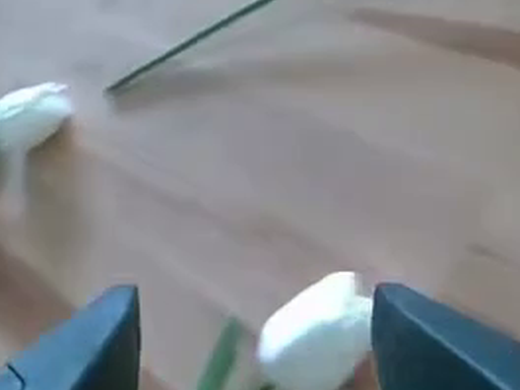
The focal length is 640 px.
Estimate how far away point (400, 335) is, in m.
0.09
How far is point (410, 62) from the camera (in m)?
0.26
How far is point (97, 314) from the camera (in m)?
0.09
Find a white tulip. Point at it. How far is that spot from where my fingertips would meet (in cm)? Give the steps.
Where the fingertips would meet: at (272, 311), depth ≈ 10.9 cm
White tulip: at (318, 331), depth ≈ 21.0 cm
Forward = object depth − fingertip depth = 21.0 − 10.9 = 10.1 cm
Right of the fingertips ≈ 2.5 cm
Down from the fingertips ≈ 2.4 cm
Straight-line distance = √(forward² + right² + down²) = √(10.1² + 2.5² + 2.4²) = 10.7 cm
